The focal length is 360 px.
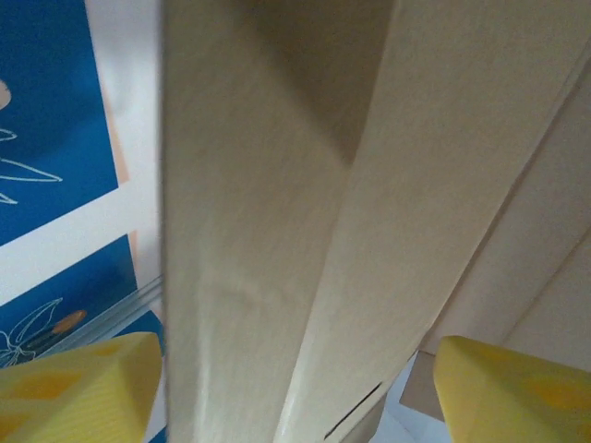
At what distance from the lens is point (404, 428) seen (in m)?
0.551

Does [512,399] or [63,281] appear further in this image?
[63,281]

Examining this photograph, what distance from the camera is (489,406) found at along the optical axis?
67mm

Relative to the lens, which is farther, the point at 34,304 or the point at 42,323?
the point at 42,323

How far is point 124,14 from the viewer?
0.302 meters

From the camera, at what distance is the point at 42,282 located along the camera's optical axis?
0.505 m

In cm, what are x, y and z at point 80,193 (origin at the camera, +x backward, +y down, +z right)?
(-42.7, -3.3, -25.2)

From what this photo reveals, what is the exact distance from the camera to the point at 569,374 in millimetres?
70

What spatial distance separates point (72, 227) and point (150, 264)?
28.0cm

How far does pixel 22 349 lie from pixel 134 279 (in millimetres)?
208

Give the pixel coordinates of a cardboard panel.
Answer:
(277, 185)

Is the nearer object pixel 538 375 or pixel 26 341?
pixel 538 375

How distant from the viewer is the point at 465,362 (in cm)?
7.6

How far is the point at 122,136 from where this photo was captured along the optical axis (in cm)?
40.7

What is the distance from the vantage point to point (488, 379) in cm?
6.8

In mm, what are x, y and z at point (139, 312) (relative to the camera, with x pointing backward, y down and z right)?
(-781, 197, -333)

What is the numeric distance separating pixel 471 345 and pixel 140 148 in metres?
0.445

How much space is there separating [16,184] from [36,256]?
140 millimetres
